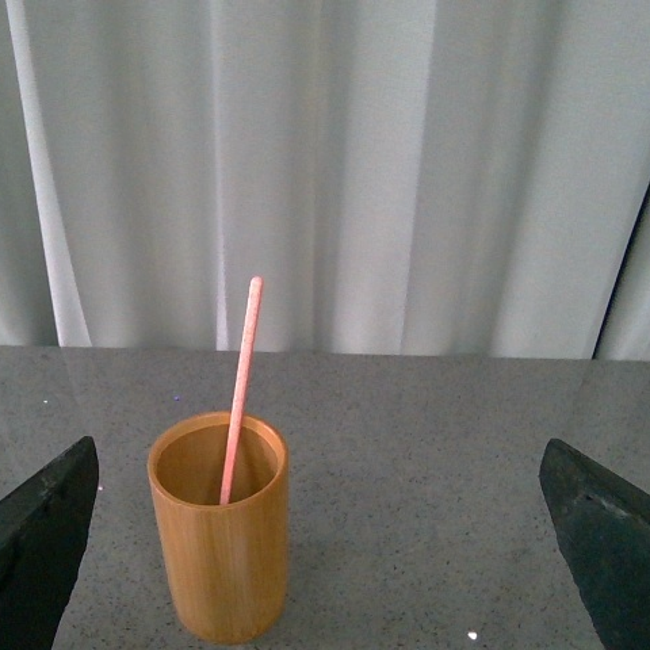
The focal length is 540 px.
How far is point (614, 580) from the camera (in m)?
0.08
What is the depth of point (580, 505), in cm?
8.8
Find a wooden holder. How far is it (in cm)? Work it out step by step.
Position in the image: (226, 551)
Edge pixels: (159, 527), (286, 527)
Size in the image = 286 - 159 = 127 px
True size ~ 7.5 cm
Depth = focal length * true size / size in the image = 540 * 7.5 / 127 = 31.9 cm
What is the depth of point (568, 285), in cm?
59.2
